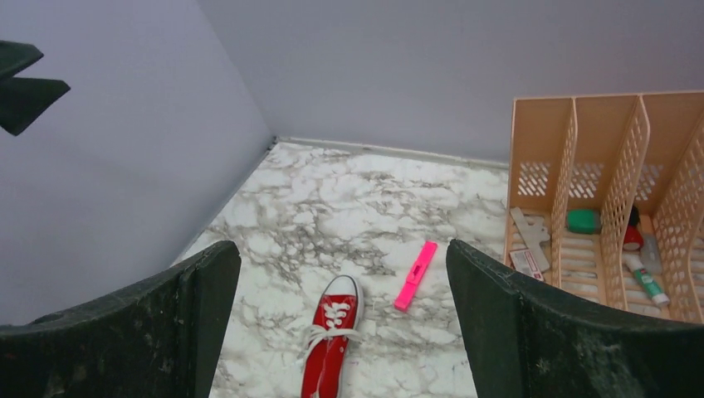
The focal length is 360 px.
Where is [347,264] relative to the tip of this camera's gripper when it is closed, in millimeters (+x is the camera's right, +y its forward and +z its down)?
(-9, 624, 116)

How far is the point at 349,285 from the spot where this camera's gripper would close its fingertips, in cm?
55.5

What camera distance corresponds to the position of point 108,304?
0.082 meters

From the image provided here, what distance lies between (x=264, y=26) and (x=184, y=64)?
0.737ft

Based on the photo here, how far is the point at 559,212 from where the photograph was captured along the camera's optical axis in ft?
1.964

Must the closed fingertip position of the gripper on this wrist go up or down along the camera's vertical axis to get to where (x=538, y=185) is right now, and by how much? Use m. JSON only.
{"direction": "up", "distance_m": 0.049}

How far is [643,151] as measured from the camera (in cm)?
46.1

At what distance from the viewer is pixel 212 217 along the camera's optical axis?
99.7 cm

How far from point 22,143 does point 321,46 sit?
2.040 ft

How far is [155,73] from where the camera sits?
0.843m

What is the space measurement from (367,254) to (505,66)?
1.518ft

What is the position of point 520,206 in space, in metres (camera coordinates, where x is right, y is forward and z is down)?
(0.336, 0.726, 0.011)

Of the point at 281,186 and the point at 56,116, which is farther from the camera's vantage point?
the point at 281,186

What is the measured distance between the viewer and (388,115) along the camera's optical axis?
2.976 ft

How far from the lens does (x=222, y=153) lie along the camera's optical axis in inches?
41.34

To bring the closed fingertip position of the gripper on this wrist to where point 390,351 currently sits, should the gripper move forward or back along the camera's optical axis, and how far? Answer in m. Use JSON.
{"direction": "forward", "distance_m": 0.478}

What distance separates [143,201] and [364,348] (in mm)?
634

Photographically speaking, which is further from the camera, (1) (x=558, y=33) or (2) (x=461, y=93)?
(2) (x=461, y=93)

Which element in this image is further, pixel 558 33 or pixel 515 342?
pixel 558 33

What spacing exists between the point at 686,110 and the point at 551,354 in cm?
60.8

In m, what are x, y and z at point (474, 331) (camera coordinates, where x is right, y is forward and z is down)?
(0.039, 0.115, 0.042)

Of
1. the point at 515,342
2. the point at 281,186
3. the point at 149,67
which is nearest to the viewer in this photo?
the point at 515,342

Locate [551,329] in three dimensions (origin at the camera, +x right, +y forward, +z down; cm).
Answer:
(3.8, 6.9, 2.5)

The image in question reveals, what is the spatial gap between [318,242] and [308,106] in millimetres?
410

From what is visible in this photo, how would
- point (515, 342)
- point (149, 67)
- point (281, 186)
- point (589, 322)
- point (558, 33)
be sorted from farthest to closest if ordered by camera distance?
point (281, 186) > point (149, 67) > point (558, 33) > point (515, 342) > point (589, 322)

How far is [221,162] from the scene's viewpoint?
3.449 feet

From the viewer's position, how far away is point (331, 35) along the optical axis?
803 mm
